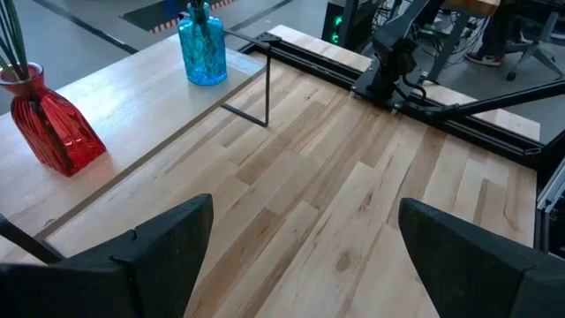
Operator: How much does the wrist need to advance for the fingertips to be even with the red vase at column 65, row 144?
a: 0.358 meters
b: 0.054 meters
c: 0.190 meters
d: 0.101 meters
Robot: c
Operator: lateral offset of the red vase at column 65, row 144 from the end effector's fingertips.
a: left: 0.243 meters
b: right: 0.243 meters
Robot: a
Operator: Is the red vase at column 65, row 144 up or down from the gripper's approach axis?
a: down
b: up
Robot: a
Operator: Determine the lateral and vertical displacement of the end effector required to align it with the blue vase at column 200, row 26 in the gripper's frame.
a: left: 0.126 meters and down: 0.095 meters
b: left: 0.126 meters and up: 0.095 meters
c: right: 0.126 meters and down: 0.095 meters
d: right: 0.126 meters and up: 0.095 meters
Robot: b
